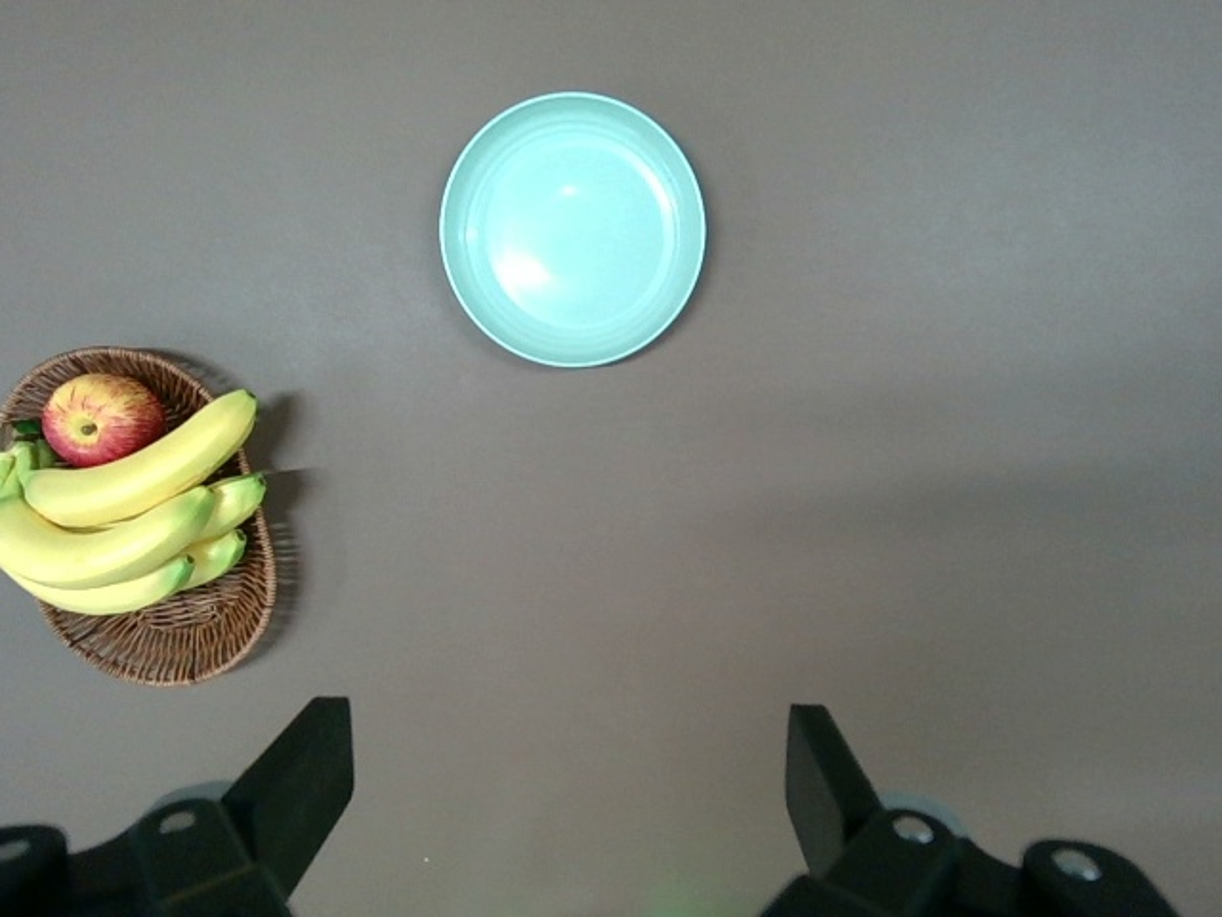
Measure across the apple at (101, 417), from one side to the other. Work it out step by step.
Physical span ≈ 6.7 cm
Edges: (87, 373), (116, 460)
Span in pixels = √((116 - 87)² + (460 - 373)²) = 92 px
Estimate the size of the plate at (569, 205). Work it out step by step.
Physical span ≈ 19.9 cm
Edges: (572, 92), (572, 365)
Span in pixels = 365 - 92 = 273 px
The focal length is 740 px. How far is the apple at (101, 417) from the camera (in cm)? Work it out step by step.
Distance = focal length × physical span / span in pixels = 740 × 6.7 / 92 = 53.9 cm
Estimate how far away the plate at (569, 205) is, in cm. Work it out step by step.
Distance = focal length × physical span / span in pixels = 740 × 19.9 / 273 = 53.9 cm
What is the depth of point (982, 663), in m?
0.63
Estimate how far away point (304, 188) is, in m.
0.57
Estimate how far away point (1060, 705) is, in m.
0.64
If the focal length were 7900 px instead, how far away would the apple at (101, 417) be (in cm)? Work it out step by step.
Distance = focal length × physical span / span in pixels = 7900 × 6.7 / 92 = 575.3 cm
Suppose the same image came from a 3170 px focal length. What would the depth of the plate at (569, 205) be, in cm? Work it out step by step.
Distance = focal length × physical span / span in pixels = 3170 × 19.9 / 273 = 231.1 cm
